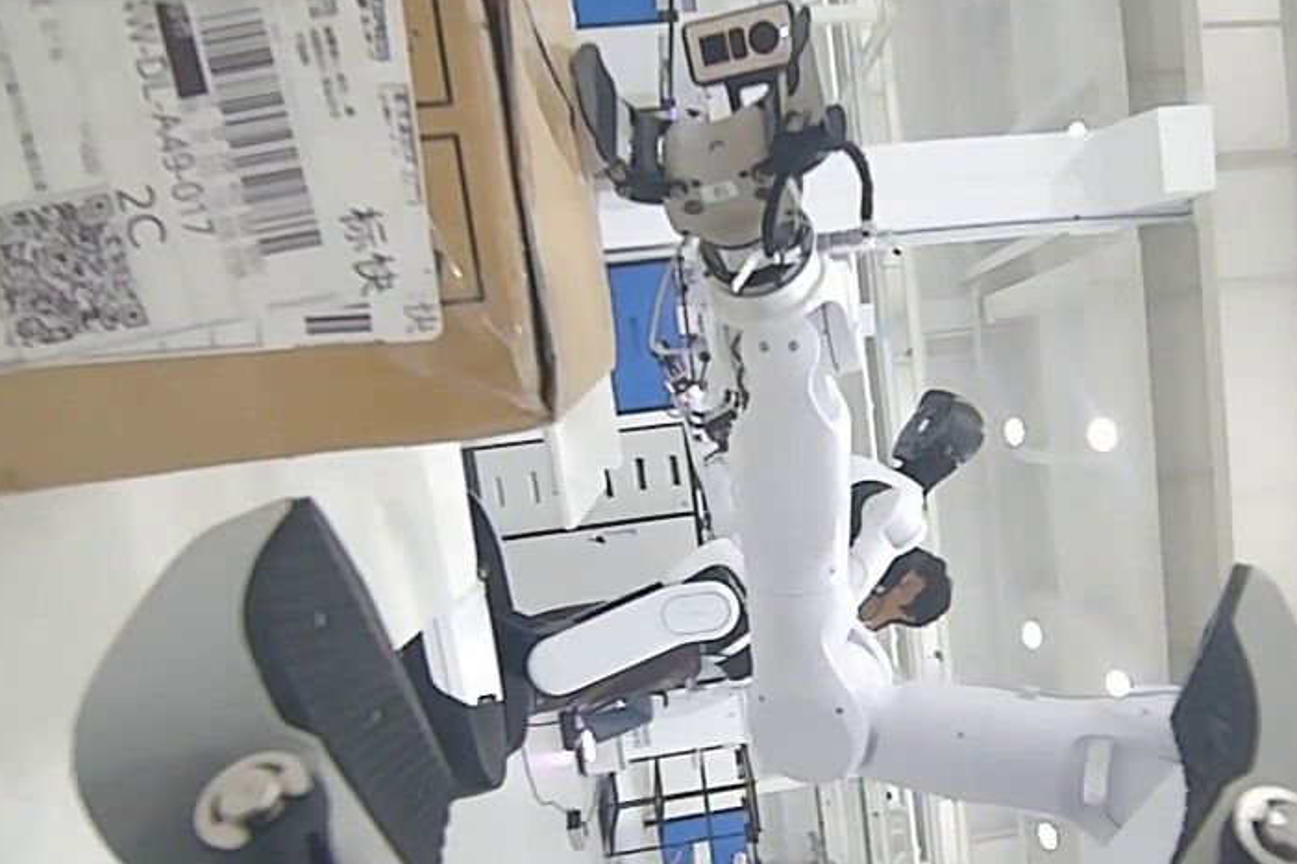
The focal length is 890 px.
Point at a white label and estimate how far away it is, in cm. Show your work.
Location: (23, 182)
Edge pixels: (78, 0), (104, 359)
Size in the image = √((104 - 78)² + (359 - 0)²) = 360 px
Real size ≈ 6.7 cm
Depth = focal length × real size / size in the image = 890 × 6.7 / 360 = 16.6 cm
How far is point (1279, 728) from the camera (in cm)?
9.7
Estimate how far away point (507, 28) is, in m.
0.172
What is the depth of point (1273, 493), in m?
5.558
